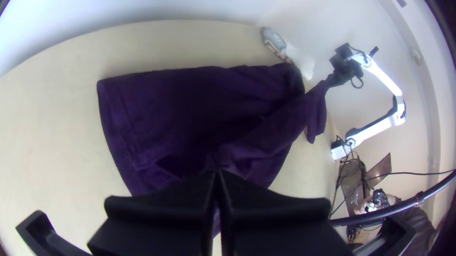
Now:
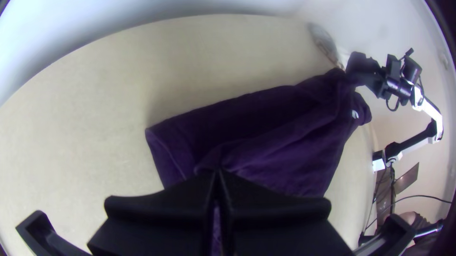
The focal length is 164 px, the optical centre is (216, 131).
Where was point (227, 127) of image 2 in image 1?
[148, 87]
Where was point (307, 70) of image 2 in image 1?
[244, 62]
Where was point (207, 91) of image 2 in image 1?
[142, 70]
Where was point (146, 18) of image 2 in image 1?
[115, 26]
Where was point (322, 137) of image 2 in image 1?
[242, 105]
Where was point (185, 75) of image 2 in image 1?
[129, 60]
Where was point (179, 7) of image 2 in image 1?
[142, 17]
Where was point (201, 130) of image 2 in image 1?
[129, 87]
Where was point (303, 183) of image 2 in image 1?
[218, 137]
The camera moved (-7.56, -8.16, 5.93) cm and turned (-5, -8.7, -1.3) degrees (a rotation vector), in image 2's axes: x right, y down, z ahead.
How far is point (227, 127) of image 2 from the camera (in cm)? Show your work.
In image 1: (148, 87)
Lens distortion: too large to triangulate
Depth ≈ 16.8 cm
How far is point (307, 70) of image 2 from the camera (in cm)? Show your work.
In image 1: (244, 62)
Lens distortion: too large to triangulate
Depth ≈ 33.9 cm
